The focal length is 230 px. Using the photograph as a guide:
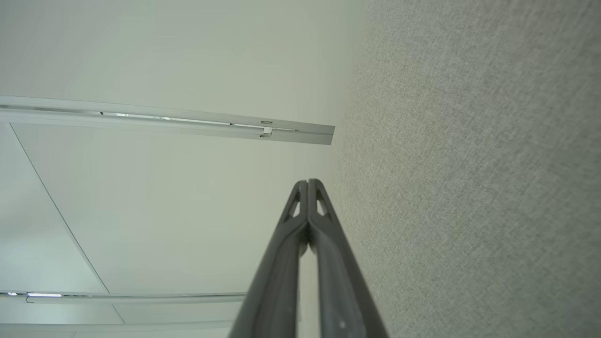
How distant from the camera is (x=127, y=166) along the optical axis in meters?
0.725

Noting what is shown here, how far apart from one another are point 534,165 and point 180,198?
35.86 inches

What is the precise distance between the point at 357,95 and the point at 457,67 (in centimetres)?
17.5

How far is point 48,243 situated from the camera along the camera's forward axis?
0.829 metres

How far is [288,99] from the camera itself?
696 millimetres

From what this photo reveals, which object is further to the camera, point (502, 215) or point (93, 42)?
point (93, 42)

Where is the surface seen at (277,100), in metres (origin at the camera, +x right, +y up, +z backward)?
(-0.067, 0.202, -0.694)

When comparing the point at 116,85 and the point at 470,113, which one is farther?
the point at 116,85

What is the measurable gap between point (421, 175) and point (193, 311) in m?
1.380

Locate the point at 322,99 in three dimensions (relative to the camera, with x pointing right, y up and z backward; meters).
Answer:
(0.068, 0.209, -0.708)

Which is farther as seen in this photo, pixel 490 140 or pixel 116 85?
pixel 116 85

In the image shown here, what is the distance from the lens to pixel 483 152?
0.449ft

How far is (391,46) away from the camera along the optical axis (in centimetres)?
24.6

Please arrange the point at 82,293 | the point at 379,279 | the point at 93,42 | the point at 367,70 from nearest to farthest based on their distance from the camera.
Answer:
the point at 379,279 < the point at 367,70 < the point at 93,42 < the point at 82,293

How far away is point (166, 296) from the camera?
112.6cm

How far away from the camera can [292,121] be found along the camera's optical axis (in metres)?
0.737

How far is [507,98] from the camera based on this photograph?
0.125 m

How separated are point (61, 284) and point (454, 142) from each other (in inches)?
59.43

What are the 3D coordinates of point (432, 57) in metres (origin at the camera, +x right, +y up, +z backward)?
(0.106, 0.089, -0.183)

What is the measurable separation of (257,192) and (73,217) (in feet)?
2.150

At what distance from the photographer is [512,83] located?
122mm

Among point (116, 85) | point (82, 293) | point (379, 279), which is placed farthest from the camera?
point (82, 293)

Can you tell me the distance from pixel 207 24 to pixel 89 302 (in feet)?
4.361
